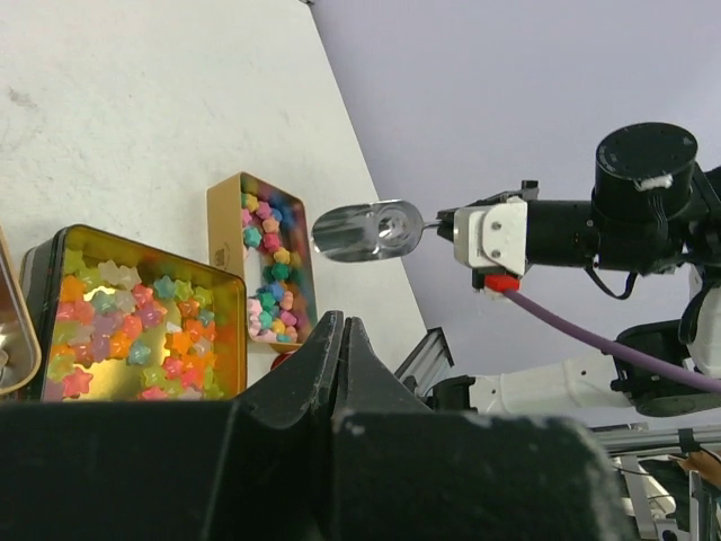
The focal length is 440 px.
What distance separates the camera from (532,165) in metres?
0.81

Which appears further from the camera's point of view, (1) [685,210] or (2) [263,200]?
(2) [263,200]

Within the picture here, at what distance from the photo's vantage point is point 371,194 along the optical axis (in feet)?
2.86

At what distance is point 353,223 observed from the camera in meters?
0.42

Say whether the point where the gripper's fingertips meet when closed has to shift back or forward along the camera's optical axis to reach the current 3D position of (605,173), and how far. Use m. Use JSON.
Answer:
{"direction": "forward", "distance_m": 0.142}

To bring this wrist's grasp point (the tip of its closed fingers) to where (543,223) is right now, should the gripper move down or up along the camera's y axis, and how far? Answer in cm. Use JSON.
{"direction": "up", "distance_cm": 5.9}

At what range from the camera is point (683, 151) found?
0.907 feet

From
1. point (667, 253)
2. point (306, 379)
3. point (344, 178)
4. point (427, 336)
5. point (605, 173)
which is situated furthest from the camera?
point (427, 336)

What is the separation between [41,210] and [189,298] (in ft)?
0.46

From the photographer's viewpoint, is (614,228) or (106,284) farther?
(106,284)

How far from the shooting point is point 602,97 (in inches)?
29.11

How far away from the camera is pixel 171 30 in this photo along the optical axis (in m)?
0.52

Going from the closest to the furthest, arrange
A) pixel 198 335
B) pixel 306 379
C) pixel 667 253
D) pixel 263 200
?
pixel 306 379
pixel 667 253
pixel 198 335
pixel 263 200

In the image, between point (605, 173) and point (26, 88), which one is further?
point (26, 88)

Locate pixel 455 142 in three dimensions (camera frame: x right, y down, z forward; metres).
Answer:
(0.190, -0.258, 0.860)

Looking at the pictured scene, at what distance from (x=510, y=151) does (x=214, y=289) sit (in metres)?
0.62

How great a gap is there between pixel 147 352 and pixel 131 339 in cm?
1.7

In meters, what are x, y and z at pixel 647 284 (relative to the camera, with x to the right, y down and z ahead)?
(0.517, 0.016, 0.784)

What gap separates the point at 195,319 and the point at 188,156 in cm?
18.6

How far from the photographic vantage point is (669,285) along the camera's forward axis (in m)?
0.77

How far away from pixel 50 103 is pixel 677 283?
924 mm

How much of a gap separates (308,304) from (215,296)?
13.3cm

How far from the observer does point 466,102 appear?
83.2 cm

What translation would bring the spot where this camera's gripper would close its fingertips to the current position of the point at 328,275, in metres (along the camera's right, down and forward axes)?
(-0.040, -0.017, 0.515)

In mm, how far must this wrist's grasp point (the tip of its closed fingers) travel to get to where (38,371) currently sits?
226

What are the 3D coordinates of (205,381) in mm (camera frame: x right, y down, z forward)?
(-142, 99, 412)

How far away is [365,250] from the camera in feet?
1.41
